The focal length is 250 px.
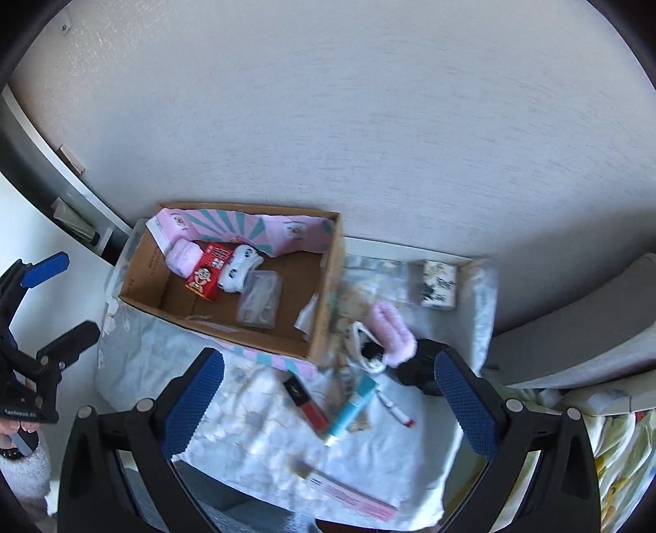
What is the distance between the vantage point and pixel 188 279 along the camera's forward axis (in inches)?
14.53

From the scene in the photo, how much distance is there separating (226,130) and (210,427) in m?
0.396

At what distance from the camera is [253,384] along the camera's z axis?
0.332 meters

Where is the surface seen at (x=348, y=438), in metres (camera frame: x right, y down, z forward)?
(0.028, 0.220, 0.285)

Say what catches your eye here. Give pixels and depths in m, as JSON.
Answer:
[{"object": "white wall", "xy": [369, 123], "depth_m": 0.176}, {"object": "floral cloth", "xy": [267, 410], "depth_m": 0.315}]

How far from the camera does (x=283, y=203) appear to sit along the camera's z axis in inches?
12.06

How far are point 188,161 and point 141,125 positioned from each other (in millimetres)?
85

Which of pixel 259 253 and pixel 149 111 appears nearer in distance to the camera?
pixel 149 111

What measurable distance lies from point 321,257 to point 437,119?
25.4cm

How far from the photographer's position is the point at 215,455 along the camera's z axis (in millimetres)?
275

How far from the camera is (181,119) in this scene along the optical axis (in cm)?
19.9

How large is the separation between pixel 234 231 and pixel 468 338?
35.8 centimetres

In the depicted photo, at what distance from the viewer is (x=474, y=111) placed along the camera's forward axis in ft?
0.443

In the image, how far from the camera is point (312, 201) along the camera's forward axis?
0.954ft

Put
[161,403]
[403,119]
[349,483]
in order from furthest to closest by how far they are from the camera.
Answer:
[349,483], [403,119], [161,403]

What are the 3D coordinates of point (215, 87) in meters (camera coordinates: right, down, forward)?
(-0.099, -0.166, 0.165)

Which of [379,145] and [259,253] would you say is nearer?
[379,145]

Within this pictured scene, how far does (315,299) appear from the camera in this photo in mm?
262
